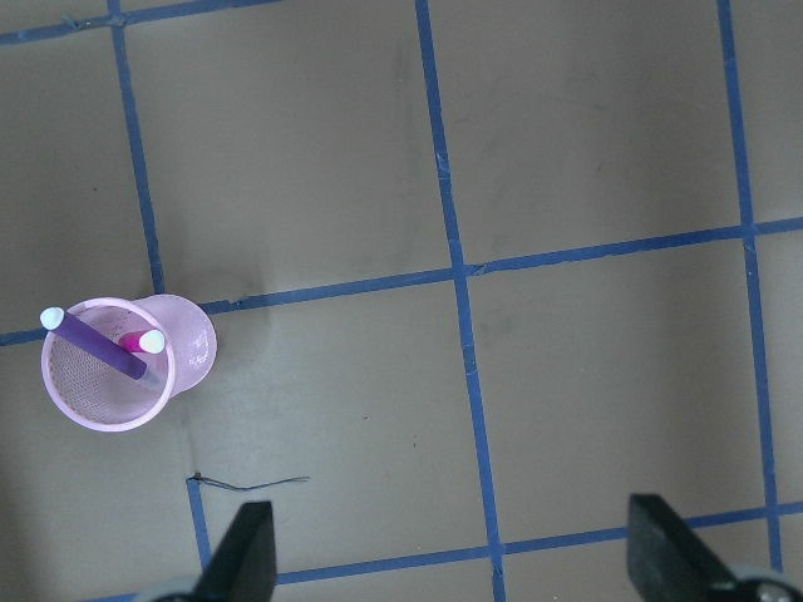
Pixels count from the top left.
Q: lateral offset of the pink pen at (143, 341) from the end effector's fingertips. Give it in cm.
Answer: 17.6 cm left
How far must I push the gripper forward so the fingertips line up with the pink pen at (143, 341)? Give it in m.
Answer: 0.209 m
